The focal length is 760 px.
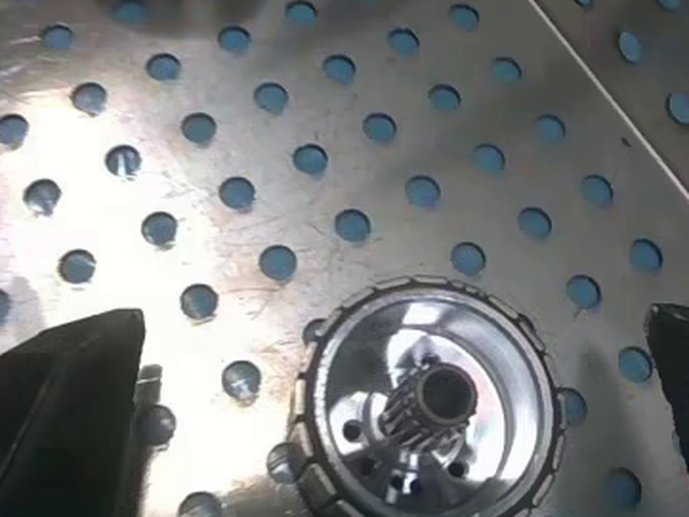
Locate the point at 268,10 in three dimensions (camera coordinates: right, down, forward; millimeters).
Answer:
(-14, -46, 140)

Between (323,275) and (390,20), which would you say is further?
(390,20)

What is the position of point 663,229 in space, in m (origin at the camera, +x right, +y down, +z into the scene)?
(0.055, -0.005, 0.132)

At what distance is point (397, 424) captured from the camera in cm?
10.1

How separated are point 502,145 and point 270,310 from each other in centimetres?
5.1

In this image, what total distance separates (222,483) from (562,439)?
50 millimetres

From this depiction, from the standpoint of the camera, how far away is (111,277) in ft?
0.389

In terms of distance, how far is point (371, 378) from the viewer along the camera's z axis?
0.342 ft

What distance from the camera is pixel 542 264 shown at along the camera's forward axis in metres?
0.125

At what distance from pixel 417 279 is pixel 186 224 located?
0.040m

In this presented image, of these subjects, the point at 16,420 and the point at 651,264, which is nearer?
the point at 16,420

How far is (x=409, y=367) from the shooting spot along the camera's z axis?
0.105m

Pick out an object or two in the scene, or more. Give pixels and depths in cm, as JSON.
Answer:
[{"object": "roller", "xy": [426, 411], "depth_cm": 9.7}]

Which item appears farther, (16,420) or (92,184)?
(92,184)

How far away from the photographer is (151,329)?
11.6 cm

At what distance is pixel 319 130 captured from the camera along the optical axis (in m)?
0.131

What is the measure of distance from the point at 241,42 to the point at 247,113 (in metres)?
0.015

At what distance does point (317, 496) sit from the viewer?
106 millimetres
